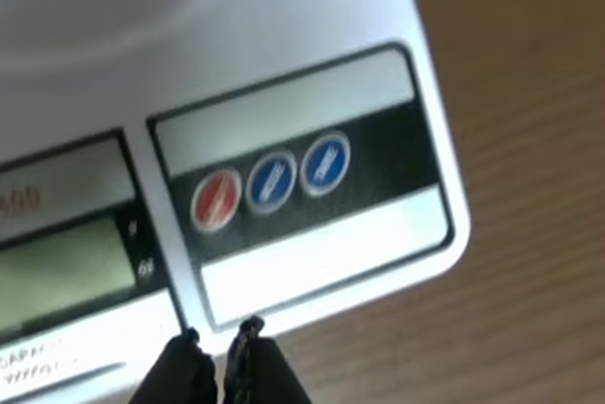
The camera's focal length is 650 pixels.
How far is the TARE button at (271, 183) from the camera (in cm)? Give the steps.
Actual size ~ 1.5 cm
Edge pixels: (271, 153), (271, 212)
Apparent size = 212 - 153 = 59 px
Distance = focal length * actual size / apparent size = 650 * 1.5 / 59 = 16.5 cm
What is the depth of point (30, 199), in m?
0.151
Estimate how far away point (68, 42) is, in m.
0.148
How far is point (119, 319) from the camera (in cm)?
15.7
